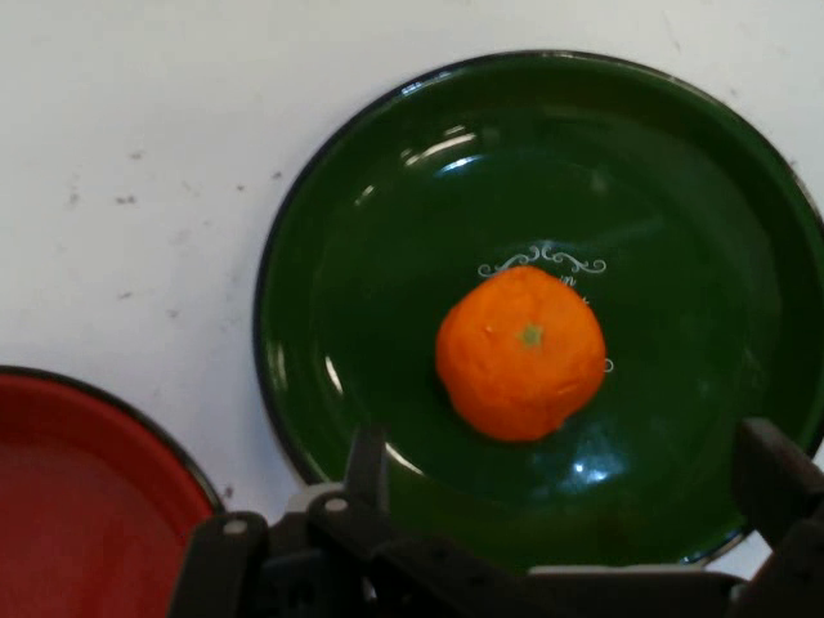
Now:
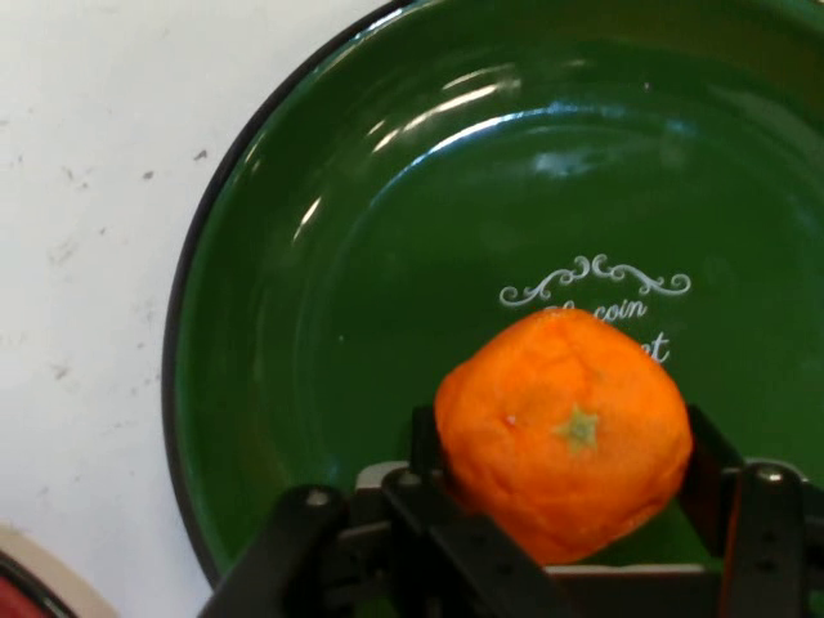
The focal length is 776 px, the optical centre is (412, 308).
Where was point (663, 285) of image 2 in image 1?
[588, 266]
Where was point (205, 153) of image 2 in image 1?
[280, 174]
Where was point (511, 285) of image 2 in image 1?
[486, 263]
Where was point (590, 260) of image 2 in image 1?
[540, 249]
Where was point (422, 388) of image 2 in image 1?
[423, 328]
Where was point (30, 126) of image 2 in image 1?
[161, 153]
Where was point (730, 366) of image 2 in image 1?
[632, 319]
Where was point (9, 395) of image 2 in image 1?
[138, 328]
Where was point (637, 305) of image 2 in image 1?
[570, 279]
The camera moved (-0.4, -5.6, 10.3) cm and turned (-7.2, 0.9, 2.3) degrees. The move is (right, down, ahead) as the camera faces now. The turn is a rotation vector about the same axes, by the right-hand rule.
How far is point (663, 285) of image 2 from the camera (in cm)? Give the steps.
In image 1: (588, 266)
Lens distortion: small
Without the rotation = (588, 266) rotated by (7.2, -0.9, -2.3) degrees = (574, 160)
Shift in y = 160 - 285 = -125 px
Pixels from centre = 160 - 308 = -148 px
Depth = (focal length × move down - pixels from centre × move ahead) / shift = (776 × (-5.6) - (-148) × 10.3) / (-125) = (-4345.6 - (-1524.4)) / (-125) = -2821.2 / (-125) = 22.6 cm
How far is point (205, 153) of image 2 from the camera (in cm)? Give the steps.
In image 1: (280, 174)
Lens distortion: small
Without the rotation = (280, 174) rotated by (7.2, -0.9, -2.3) degrees = (256, 76)
Shift in y = 76 - 153 = -77 px
Pixels from centre = 76 - 308 = -232 px
Depth = (focal length × move down - pixels from centre × move ahead) / shift = (776 × (-5.6) - (-232) × 10.3) / (-77) = (-4345.6 - (-2389.6)) / (-77) = -1956 / (-77) = 25.4 cm
